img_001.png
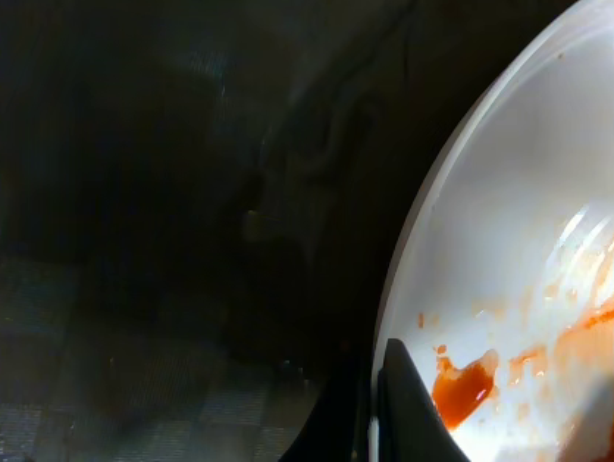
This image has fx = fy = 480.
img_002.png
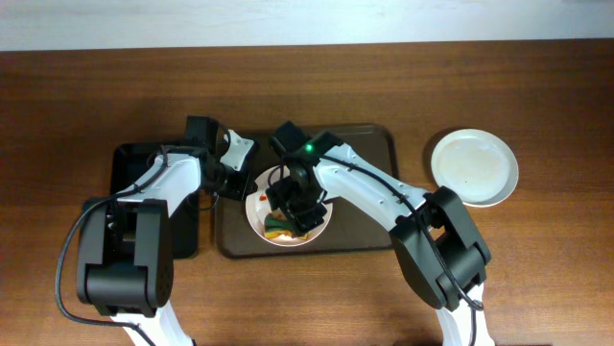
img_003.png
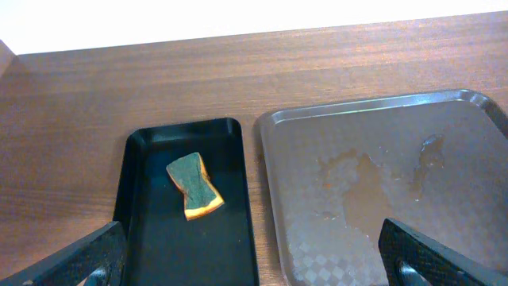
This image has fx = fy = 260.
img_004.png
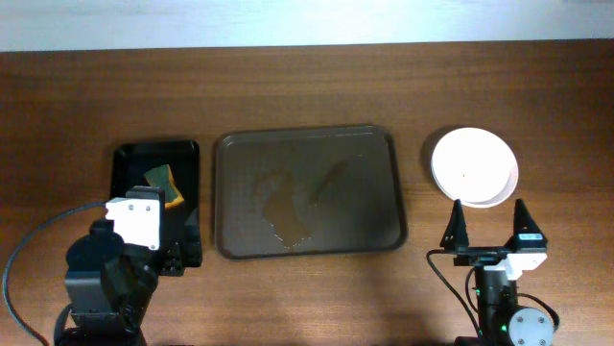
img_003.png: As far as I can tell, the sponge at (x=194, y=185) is 14.8 inches from the camera.
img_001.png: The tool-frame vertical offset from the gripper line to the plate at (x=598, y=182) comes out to 1.0 inches up.
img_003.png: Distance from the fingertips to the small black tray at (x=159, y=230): 12.5 inches.
